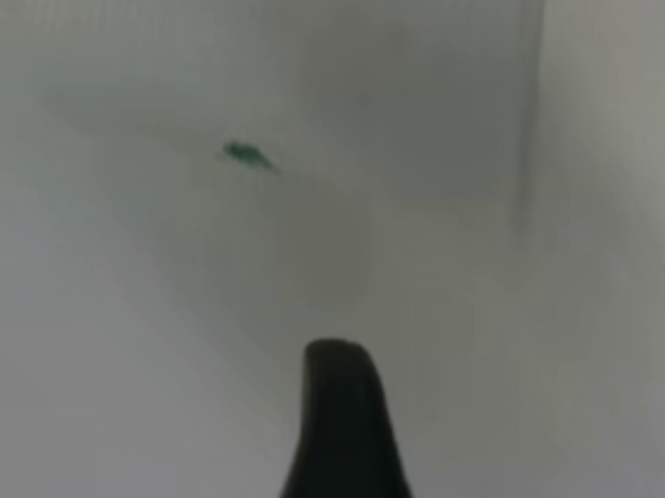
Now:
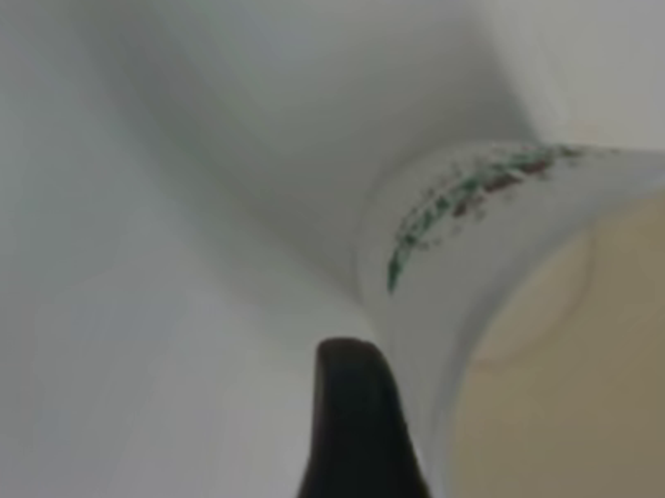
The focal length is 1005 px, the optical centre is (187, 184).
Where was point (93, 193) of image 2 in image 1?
[90, 180]
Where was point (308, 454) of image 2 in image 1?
on the gripper
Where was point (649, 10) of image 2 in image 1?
out of view
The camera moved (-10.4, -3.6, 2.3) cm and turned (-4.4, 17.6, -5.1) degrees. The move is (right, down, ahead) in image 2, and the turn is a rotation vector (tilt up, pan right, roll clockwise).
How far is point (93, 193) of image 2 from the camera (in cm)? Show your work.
Match in image 1: (90, 180)
Lens distortion: small
With the camera's turn undone = (90, 180) rotated by (4.4, -17.6, 5.1) degrees = (-238, 75)
Disparity in x = -238 - 93 = -331 px
Pixels from centre = -238 - 187 = -425 px
Depth = (focal length × move right - pixels from centre × move ahead) / disparity = (1005 × (-10.4) - (-425) × 2.3) / (-331) = (-10452 - (-977.5)) / (-331) = -9474.5 / (-331) = 28.6 cm
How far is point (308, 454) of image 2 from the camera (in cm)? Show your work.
Match in image 1: it moves with the camera, so can't triangulate
Estimated depth ≈ 9.9 cm
